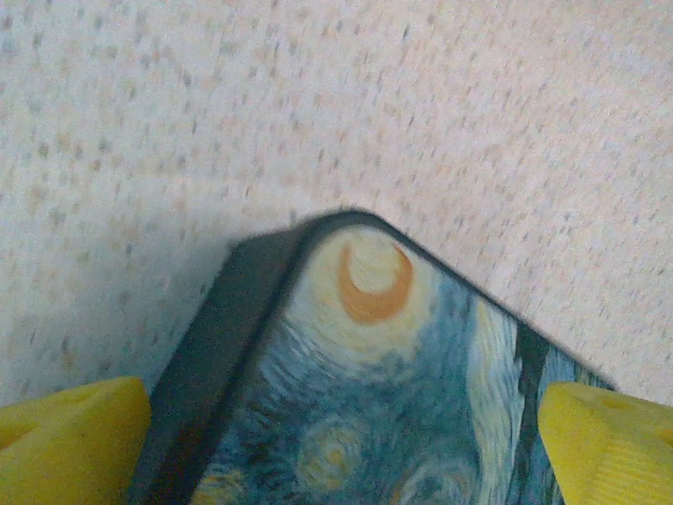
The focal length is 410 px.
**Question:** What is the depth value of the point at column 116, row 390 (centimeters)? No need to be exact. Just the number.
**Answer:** 8

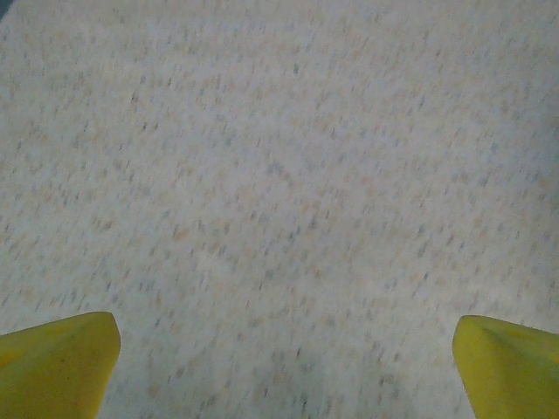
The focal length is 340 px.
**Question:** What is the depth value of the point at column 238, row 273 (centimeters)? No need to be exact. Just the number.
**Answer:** 16

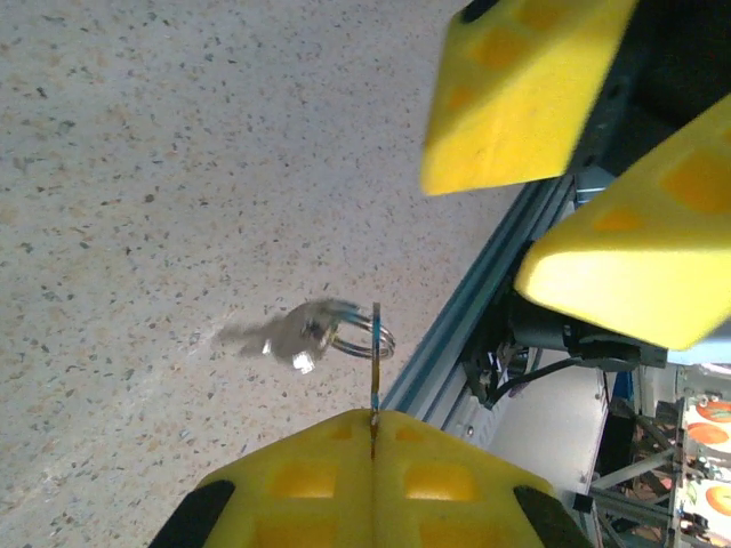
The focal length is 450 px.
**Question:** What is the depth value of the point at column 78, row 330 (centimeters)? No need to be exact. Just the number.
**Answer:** 16

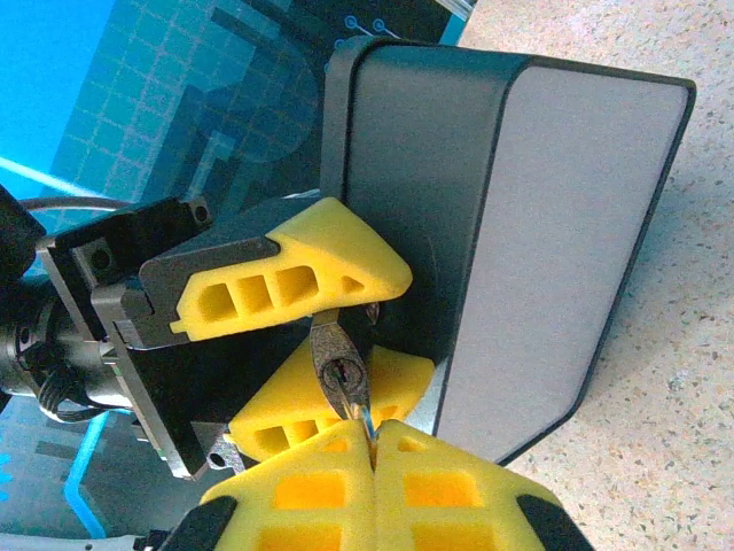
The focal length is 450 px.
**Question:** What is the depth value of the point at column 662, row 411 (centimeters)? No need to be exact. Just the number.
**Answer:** 20

